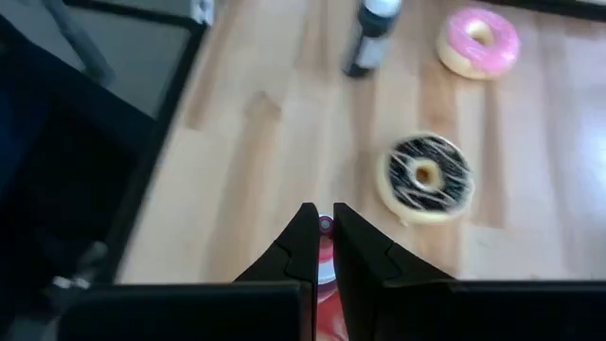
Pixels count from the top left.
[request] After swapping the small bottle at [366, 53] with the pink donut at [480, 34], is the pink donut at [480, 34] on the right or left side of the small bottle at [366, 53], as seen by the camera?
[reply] Left.
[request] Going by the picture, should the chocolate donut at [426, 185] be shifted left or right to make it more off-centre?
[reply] Right.
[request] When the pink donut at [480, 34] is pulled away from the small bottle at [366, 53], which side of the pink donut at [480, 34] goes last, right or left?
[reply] Left.
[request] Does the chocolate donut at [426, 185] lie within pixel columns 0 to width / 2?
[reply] No.
